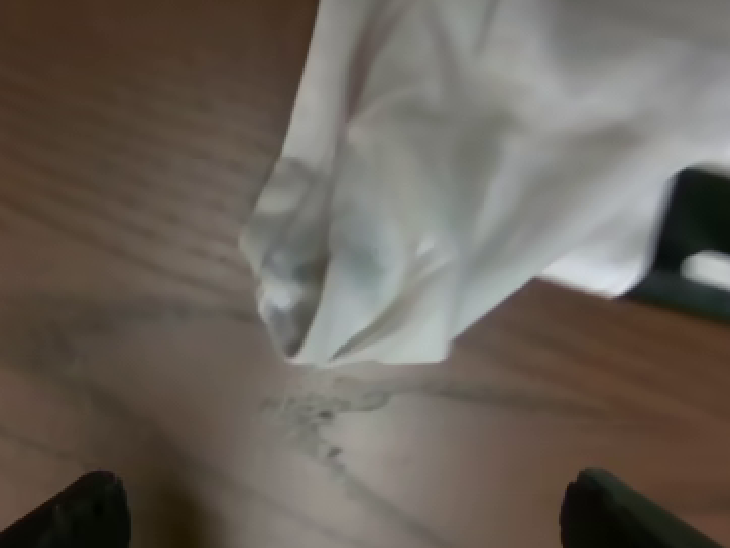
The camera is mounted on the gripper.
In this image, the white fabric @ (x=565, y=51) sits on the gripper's right.
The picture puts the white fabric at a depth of 159 mm.
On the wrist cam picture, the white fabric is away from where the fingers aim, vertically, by 51 mm up.
